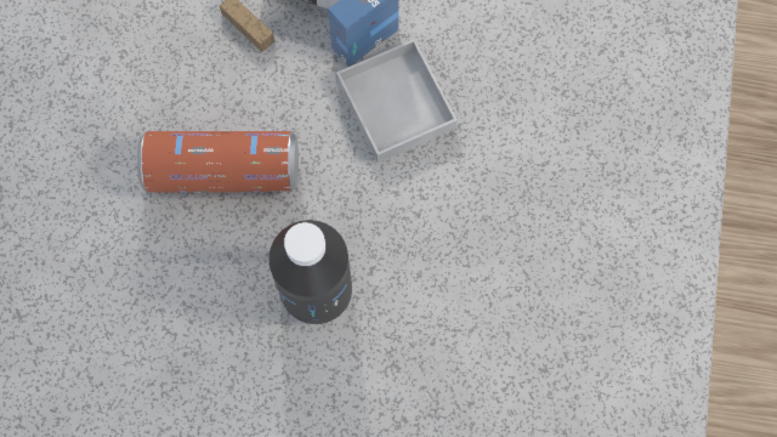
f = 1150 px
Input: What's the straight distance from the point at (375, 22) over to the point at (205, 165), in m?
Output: 0.197m.
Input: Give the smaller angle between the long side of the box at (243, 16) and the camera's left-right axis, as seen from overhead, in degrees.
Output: 45 deg.
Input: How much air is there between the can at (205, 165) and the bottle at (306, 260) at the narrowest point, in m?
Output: 0.053m.
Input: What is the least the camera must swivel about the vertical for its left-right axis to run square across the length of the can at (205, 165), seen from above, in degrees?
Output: 90 deg.
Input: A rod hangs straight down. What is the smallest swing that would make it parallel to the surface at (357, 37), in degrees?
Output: 0 deg.
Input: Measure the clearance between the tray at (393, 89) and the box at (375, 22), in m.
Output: 0.008m.
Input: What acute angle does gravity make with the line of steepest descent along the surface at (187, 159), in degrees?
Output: 73 deg.
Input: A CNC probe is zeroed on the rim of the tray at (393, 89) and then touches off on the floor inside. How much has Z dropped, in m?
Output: 0.018m.
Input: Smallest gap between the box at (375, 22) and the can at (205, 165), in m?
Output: 0.089m.
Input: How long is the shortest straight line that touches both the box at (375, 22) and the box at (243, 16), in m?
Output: 0.053m.
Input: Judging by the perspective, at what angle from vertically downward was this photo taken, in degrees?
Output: 17 deg.
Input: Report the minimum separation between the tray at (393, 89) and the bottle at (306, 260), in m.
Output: 0.096m.
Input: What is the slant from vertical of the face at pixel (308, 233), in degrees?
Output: 90 deg.
